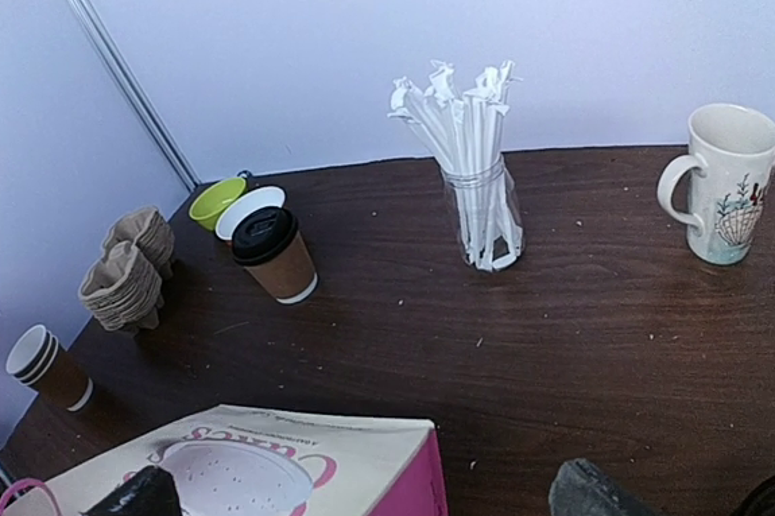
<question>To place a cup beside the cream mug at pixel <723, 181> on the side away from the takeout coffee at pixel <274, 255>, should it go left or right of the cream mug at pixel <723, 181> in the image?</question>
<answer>right</answer>
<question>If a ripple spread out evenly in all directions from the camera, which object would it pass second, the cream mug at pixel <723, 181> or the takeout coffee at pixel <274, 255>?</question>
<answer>the takeout coffee</answer>
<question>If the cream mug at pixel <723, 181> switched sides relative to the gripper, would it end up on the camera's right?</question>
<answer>no</answer>
